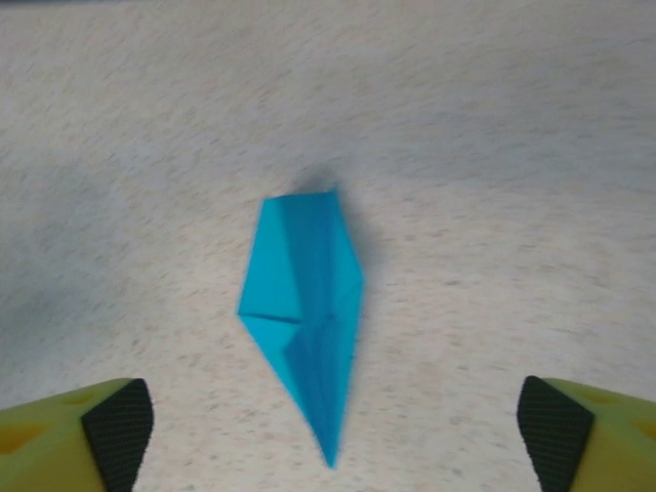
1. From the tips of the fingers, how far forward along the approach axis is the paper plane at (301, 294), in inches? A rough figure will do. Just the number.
7
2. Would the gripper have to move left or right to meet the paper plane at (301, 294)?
left
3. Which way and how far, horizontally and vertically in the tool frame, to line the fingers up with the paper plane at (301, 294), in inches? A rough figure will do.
left by 1, down by 3
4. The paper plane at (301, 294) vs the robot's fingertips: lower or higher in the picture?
higher
